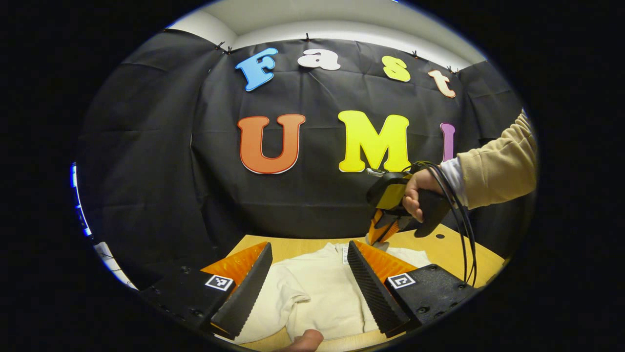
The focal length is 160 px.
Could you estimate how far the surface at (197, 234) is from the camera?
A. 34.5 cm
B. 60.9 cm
B
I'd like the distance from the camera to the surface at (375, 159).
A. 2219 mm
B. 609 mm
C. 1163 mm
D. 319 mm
B
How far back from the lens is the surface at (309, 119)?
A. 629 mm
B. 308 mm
A
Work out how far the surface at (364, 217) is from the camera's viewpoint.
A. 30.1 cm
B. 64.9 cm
B
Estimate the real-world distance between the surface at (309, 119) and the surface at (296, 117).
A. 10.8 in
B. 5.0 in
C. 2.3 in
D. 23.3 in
C
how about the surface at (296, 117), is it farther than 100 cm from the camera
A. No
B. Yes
A
